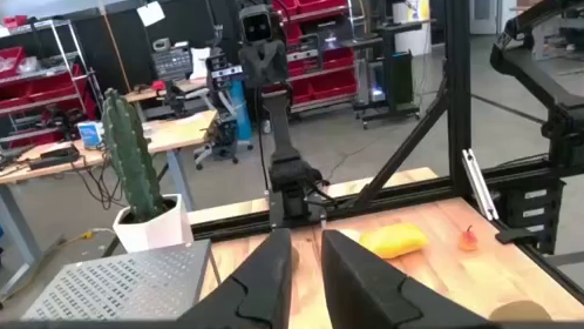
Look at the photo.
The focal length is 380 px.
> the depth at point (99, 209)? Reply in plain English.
The camera is separated from point (99, 209) by 3.32 meters.
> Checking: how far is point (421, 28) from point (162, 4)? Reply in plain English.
The direct distance between point (421, 28) and point (162, 4) works out to 2.93 meters.
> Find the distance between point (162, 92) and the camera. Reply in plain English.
From the viewpoint of this photo, point (162, 92) is 3.96 meters away.
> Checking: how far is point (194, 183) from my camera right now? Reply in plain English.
The distance from the camera to point (194, 183) is 3.38 meters.
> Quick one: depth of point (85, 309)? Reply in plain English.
From the lens, point (85, 309) is about 0.44 meters away.
